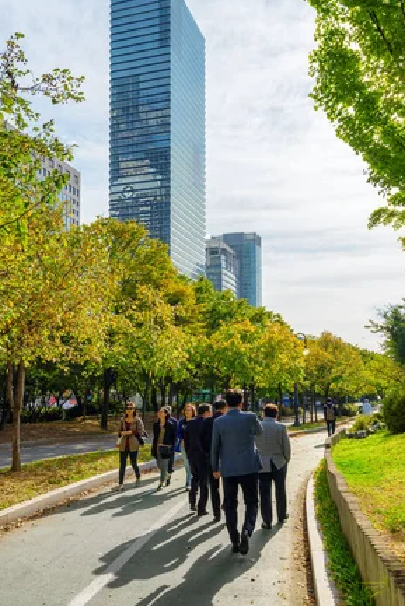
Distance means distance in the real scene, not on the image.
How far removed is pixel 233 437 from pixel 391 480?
199 inches

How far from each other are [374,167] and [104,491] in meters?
8.32

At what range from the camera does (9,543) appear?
761 centimetres

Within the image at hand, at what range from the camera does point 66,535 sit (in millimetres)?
8018

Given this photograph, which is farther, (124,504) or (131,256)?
(131,256)

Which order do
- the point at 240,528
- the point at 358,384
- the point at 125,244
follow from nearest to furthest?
the point at 240,528
the point at 125,244
the point at 358,384

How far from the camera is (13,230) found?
8812mm

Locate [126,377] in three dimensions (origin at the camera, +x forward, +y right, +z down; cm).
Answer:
(3674, -480, 472)

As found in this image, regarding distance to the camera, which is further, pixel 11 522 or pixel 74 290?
pixel 74 290

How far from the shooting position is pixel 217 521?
8938mm

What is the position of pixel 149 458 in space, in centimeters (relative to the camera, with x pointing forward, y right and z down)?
(1780, -165, 481)

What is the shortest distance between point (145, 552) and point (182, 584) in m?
1.36

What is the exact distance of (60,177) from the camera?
26.2ft

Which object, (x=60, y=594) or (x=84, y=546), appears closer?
(x=60, y=594)

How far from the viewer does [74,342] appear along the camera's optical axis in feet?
55.2

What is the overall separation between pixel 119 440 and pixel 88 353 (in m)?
4.14

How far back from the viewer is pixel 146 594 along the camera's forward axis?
552cm

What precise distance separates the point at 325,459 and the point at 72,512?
23.1ft

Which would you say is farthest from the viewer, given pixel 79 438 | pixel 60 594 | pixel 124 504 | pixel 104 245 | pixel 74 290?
pixel 79 438

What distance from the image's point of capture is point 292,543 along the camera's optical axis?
25.5ft

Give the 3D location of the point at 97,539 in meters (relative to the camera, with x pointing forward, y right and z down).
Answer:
(7.73, -1.42, 3.20)

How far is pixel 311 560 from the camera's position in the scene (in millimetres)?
6606

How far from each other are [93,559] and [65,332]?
8454mm
